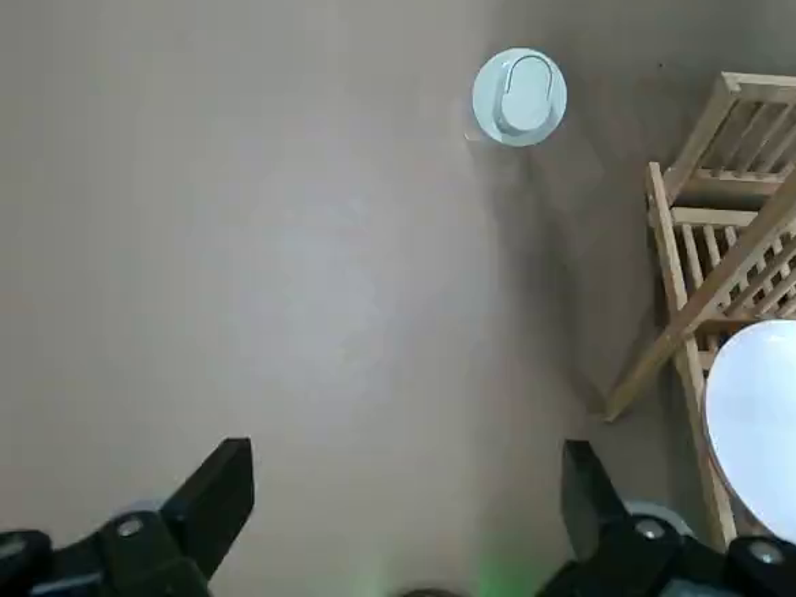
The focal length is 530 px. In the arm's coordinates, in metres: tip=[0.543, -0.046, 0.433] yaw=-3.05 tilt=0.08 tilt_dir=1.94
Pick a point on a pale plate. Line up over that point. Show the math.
Pale plate: at (791, 440)
Going straight down, the gripper lands at: (428, 243)
Gap right in the image ≈ 0.297 m
Gap up in the image ≈ -0.140 m
Image right, in the arm's axes = (cos(yaw), sin(yaw)) = (cos(-3.05), sin(-3.05)) = (-0.996, -0.091)
Image up, in the arm's axes = (-sin(yaw), cos(yaw)) = (0.091, -0.996)
Move = gap right · image right + gap up · image up = 0.297 · (-0.996, -0.091) + (-0.140) · (0.091, -0.996) = (-0.309, 0.112) m
Goal = tip + move = (0.543, -0.046) + (-0.309, 0.112) = (0.234, 0.066) m
Length of the move = √((-0.309)² + 0.112²) = 0.329 m
Lined up to begin with (within 0.02 m)? 0.329 ≥ 0.02, so no
